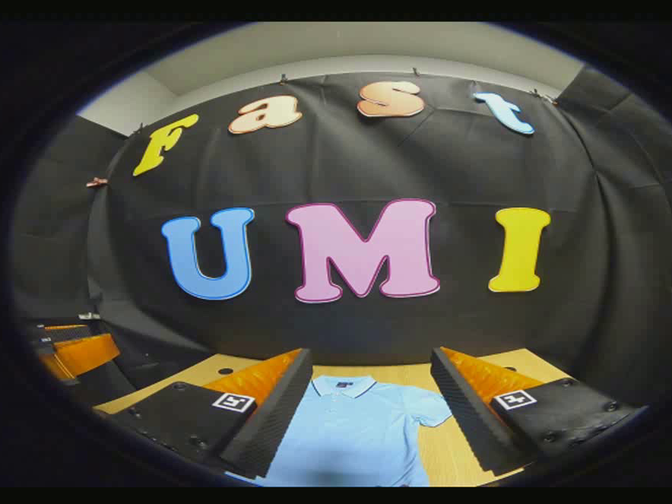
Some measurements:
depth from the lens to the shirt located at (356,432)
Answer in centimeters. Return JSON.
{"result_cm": 32.9}
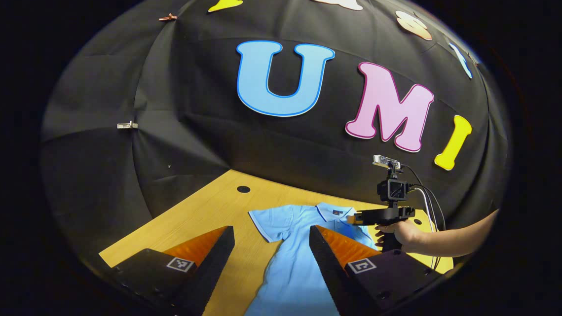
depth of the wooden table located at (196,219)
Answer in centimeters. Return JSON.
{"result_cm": 37.3}
